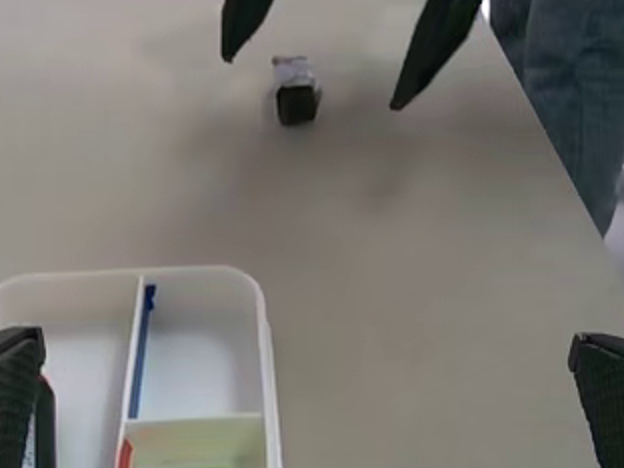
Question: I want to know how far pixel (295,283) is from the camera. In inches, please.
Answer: 10.8 in.

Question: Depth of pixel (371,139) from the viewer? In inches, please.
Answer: 13.8 in.

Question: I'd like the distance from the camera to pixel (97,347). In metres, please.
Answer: 0.244 m.

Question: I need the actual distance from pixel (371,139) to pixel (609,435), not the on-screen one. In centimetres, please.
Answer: 26.5 cm.

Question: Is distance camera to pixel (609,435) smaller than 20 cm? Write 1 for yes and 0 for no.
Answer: 1

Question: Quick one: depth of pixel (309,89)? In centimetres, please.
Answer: 34.8 cm.

